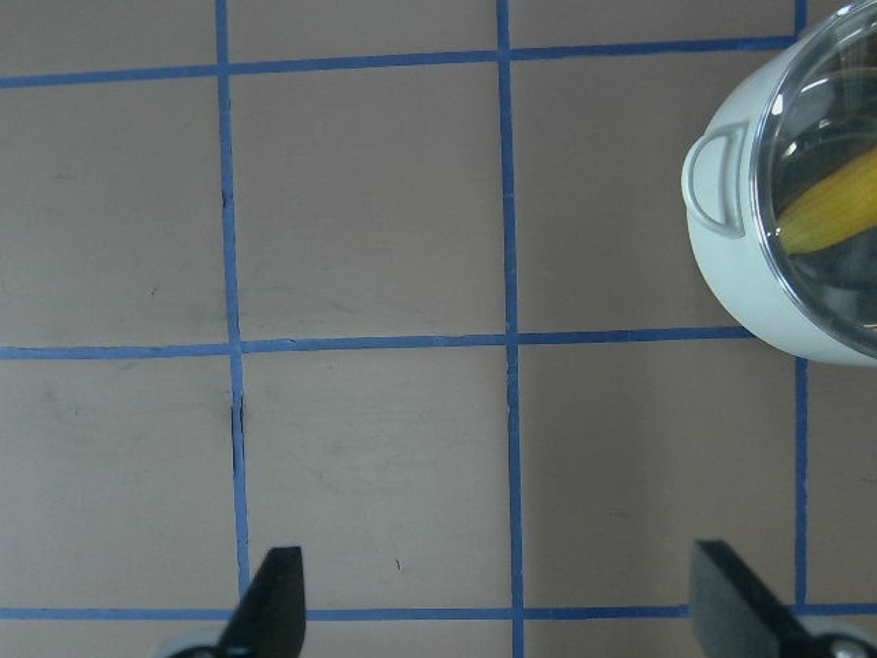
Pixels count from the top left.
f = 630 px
in-plane offset from the gripper axis to the corn at pixel (839,209) - 26.4 cm to the right, 11.2 cm up
the corn at pixel (839,209) forward distance from tips along the gripper's pointing direction - 29.1 cm
